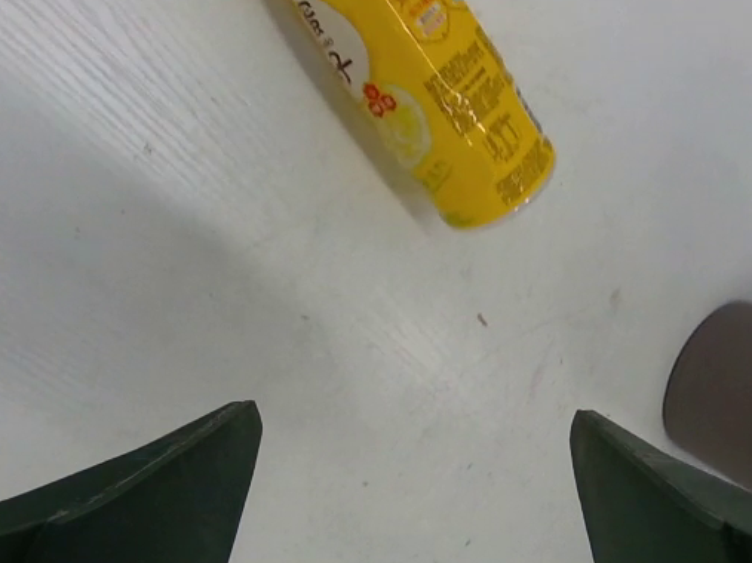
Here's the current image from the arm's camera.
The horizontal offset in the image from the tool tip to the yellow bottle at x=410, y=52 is 6mm left.
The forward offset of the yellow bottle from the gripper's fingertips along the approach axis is 162mm.
